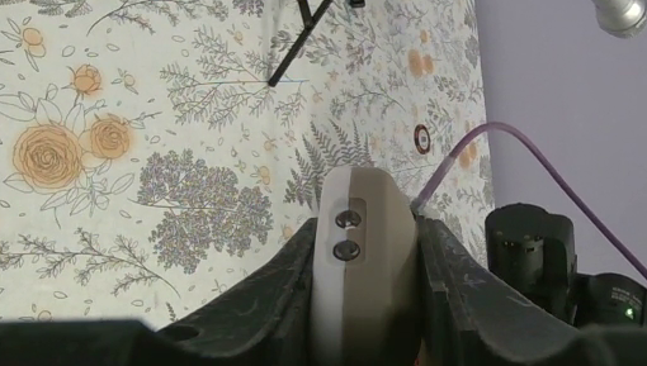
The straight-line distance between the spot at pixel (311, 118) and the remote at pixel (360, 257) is 44 cm.
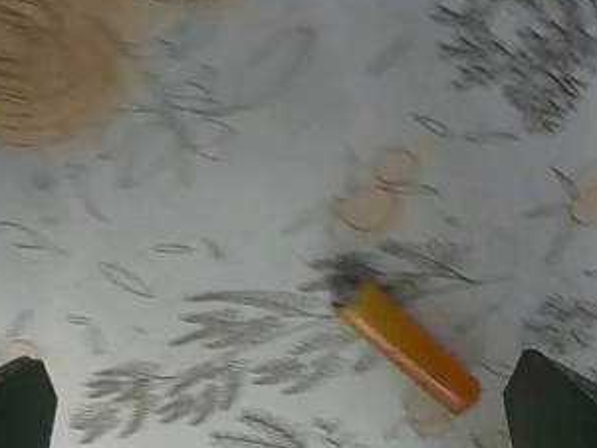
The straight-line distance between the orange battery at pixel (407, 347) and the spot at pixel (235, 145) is 6 cm.
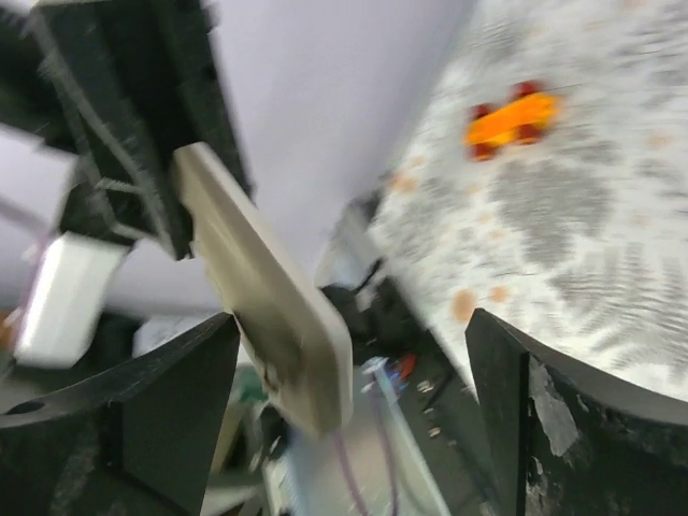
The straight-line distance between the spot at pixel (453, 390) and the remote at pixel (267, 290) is 45 cm.
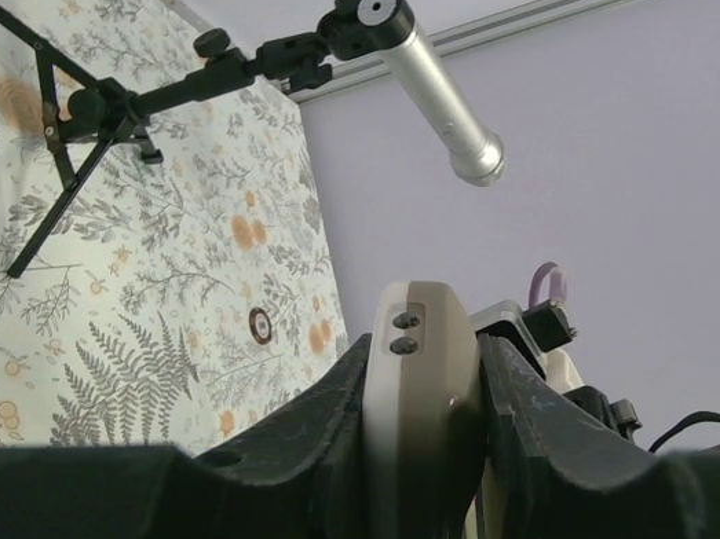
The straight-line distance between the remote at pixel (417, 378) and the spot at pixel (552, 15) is 86 cm.
